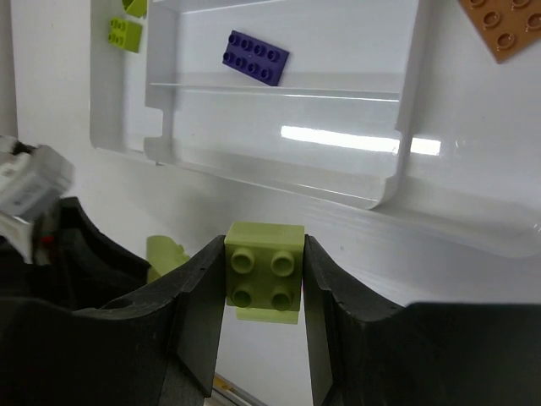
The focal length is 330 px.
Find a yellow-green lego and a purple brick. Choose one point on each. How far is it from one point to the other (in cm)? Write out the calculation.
Yellow-green lego: pixel (264, 253), depth ≈ 13.1 cm
Purple brick: pixel (252, 57), depth ≈ 29.4 cm
Difference in the image plane ≈ 14.9 cm
Depth difference = 29.4 − 13.1 = 16.3 cm
Distance = √(difference in the image plane² + depth difference²) = √(14.9² + 16.3²) = 22.1 cm
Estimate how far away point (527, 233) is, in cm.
20.8
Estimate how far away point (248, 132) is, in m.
0.320
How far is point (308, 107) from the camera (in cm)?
28.2
